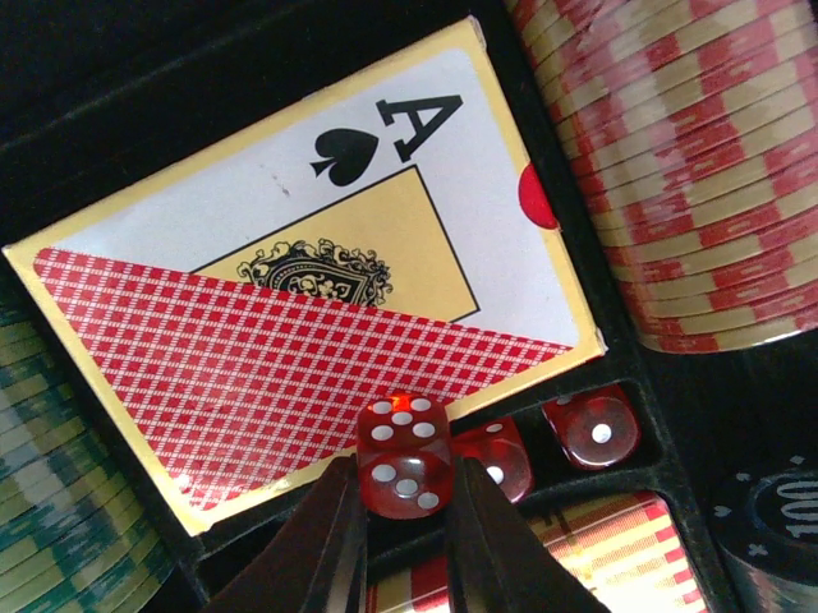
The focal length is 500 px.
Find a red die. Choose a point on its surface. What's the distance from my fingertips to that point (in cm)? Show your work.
Where the fingertips would meet: pixel (407, 489), depth ≈ 9.5 cm
Red die: pixel (404, 441), depth ≈ 8.5 cm
Forward = object depth − fingertip depth = 8.5 − 9.5 = -1.0 cm
Right of the fingertips ≈ -0.1 cm
Down from the fingertips ≈ -1.2 cm
Total distance = √(forward² + right² + down²) = √((-1.0)² + (-0.1)² + (-1.2)²) = 1.6 cm
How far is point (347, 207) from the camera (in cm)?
8.4
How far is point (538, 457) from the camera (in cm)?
10.7
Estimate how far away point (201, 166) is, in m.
0.082
